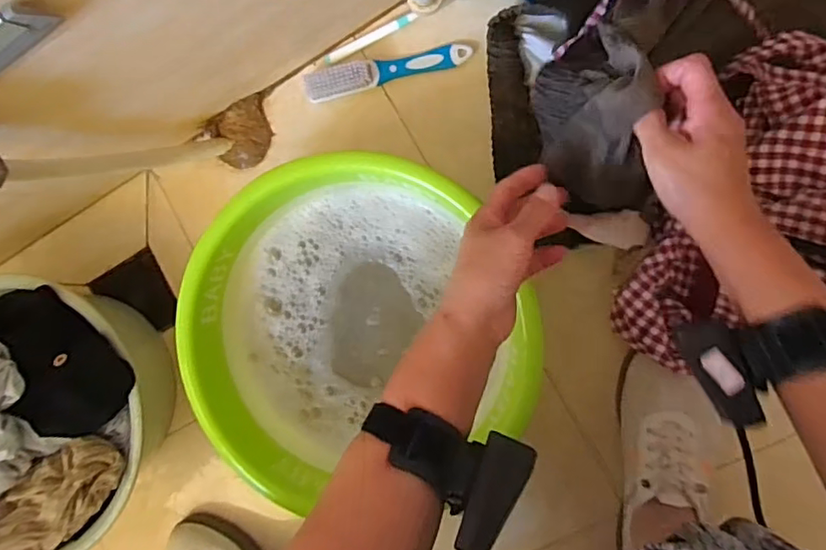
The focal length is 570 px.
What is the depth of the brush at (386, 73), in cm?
63.1
